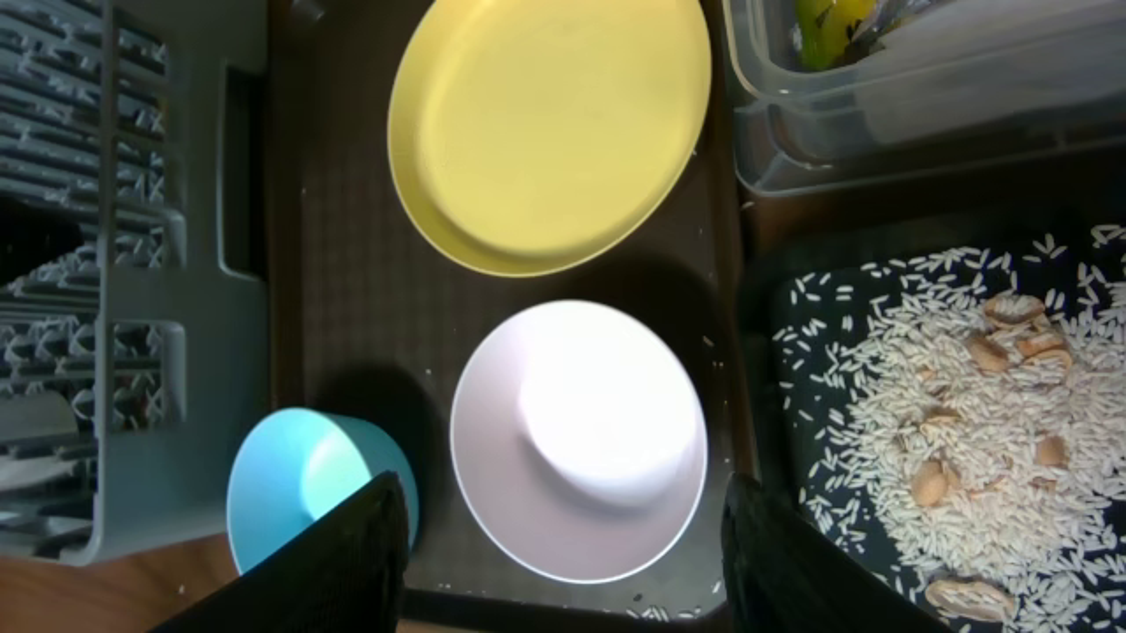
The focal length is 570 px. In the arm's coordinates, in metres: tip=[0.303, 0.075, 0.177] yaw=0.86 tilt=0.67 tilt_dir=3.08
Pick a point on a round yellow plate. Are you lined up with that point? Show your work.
Round yellow plate: at (549, 97)
Spot straight below the gripper: (732, 423)
Offset right in the picture ≈ -0.091 m
Offset up in the picture ≈ 0.170 m
Picture right, in the arm's axes = (cos(yaw), sin(yaw)) = (cos(0.86), sin(0.86)) = (0.652, 0.758)
Picture up, in the arm's axes = (-sin(yaw), cos(yaw)) = (-0.758, 0.652)
Move = offset right × picture right + offset up × picture up = -0.091 × (0.652, 0.758) + 0.170 × (-0.758, 0.652) = (-0.188, 0.042) m
Target = tip + move = (0.303, 0.075) + (-0.188, 0.042) = (0.115, 0.117) m
Distance to move = √((-0.188)² + 0.042²) = 0.193 m
Lined up (within 0.02 m)? 0.193 ≥ 0.02, so no
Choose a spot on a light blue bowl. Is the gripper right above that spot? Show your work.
Light blue bowl: at (314, 454)
Spot straight below the gripper: (732, 423)
Offset right in the picture ≈ -0.255 m
Offset up in the picture ≈ -0.032 m
Picture right, in the arm's axes = (cos(yaw), sin(yaw)) = (cos(0.86), sin(0.86)) = (0.652, 0.758)
Picture up, in the arm's axes = (-sin(yaw), cos(yaw)) = (-0.758, 0.652)
Move = offset right × picture right + offset up × picture up = -0.255 × (0.652, 0.758) + (-0.032) × (-0.758, 0.652) = (-0.142, -0.214) m
Target = tip + move = (0.303, 0.075) + (-0.142, -0.214) = (0.161, -0.139) m
Distance to move = √((-0.142)² + (-0.214)²) = 0.257 m
Lined up (within 0.02 m)? 0.257 ≥ 0.02, so no
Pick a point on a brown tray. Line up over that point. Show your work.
Brown tray: at (384, 313)
Spot straight below the gripper: (732, 423)
Offset right in the picture ≈ -0.206 m
Offset up in the picture ≈ 0.056 m
Picture right, in the arm's axes = (cos(yaw), sin(yaw)) = (cos(0.86), sin(0.86)) = (0.652, 0.758)
Picture up, in the arm's axes = (-sin(yaw), cos(yaw)) = (-0.758, 0.652)
Move = offset right × picture right + offset up × picture up = -0.206 × (0.652, 0.758) + 0.056 × (-0.758, 0.652) = (-0.177, -0.120) m
Target = tip + move = (0.303, 0.075) + (-0.177, -0.120) = (0.126, -0.045) m
Distance to move = √((-0.177)² + (-0.120)²) = 0.214 m
Lined up before moving (within 0.02 m)? 0.214 ≥ 0.02, so no
